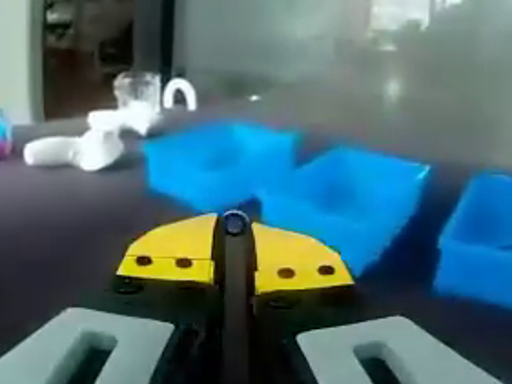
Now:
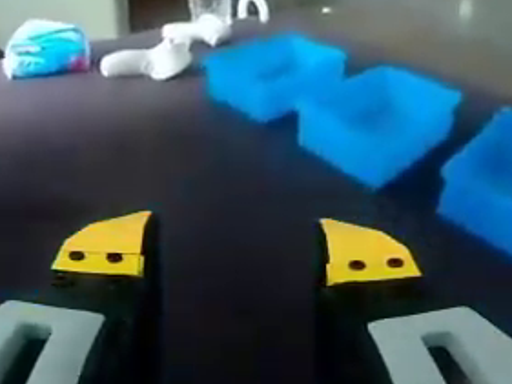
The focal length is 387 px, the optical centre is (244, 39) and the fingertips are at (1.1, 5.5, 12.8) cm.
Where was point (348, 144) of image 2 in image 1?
[322, 227]
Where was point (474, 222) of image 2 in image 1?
[476, 286]
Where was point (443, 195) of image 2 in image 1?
[440, 266]
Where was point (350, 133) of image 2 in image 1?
[322, 216]
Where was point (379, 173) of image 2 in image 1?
[367, 254]
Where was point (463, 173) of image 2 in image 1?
[457, 240]
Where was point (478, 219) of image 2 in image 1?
[479, 281]
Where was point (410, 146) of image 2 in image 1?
[387, 223]
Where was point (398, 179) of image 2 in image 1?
[381, 258]
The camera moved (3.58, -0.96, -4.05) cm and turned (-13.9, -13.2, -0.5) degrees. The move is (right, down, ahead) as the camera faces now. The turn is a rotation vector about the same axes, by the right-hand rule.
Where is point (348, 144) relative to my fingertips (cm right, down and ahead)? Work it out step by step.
In image 1: (322, 227)
Lens distortion: large, but it mostly cancels out here
Without the rotation = (322, 227) rotated by (13.9, 13.2, 0.5) degrees = (409, 131)
Shift in x = 409 − 348 = 61 px
Pixels from centre = 409 − 244 = 165 px
Depth = (focal length × move right − pixels from centre × move ahead) / shift = (387 × 3.58 − 165 × (-4.05)) / 61 = (1385.46 − (-668.25)) / 61 = 2053.71 / 61 = 33.7 cm
Right of the camera ≈ 9.6 cm
Down from the camera ≈ 9.7 cm
Offset = (right, down, depth) − fingertips = (9.6, 9.7, 33.7) − (1.1, 5.5, 12.8) = (8.5, 4.2, 20.9) cm
Between the fingers? no
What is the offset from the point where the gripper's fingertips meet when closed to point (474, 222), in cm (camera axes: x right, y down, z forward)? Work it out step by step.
In image 1: (476, 286)
Lens distortion: too large to triangulate
Estimated depth ≈ 24.0 cm
Right of the camera ≈ 18.1 cm
Down from the camera ≈ 14.4 cm
Offset = (right, down, depth) − fingertips = (18.1, 14.4, 24.0) − (1.1, 5.5, 12.8) = (17.0, 8.9, 11.2) cm
Between the fingers? no
